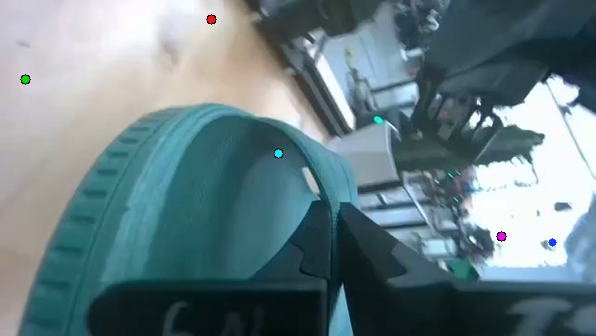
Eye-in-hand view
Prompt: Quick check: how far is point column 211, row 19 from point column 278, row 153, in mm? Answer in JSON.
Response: {"estimate_mm": 301}

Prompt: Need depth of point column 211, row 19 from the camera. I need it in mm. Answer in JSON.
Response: {"estimate_mm": 370}

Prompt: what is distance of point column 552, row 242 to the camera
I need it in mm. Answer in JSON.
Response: {"estimate_mm": 3575}

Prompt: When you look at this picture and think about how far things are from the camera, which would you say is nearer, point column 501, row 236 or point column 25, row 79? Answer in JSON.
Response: {"estimate": "point column 25, row 79"}

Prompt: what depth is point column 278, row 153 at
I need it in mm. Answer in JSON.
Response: {"estimate_mm": 143}

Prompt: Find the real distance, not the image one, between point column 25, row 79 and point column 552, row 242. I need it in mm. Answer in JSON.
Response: {"estimate_mm": 4747}

